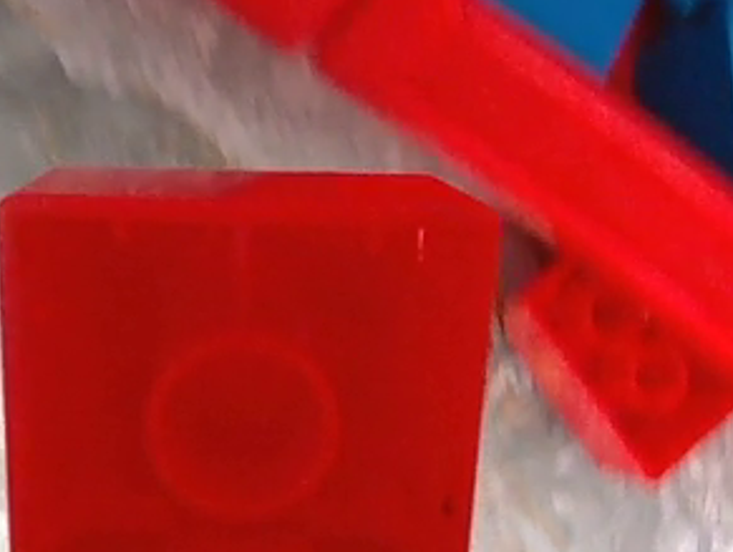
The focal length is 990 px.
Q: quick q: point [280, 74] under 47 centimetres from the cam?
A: yep
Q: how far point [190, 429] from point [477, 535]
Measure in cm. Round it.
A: 17 centimetres
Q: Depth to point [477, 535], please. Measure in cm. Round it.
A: 22 centimetres
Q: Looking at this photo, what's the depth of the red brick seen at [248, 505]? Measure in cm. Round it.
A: 6 centimetres
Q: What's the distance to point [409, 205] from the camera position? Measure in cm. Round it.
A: 6 centimetres
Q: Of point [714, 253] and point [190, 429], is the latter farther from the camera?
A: nope
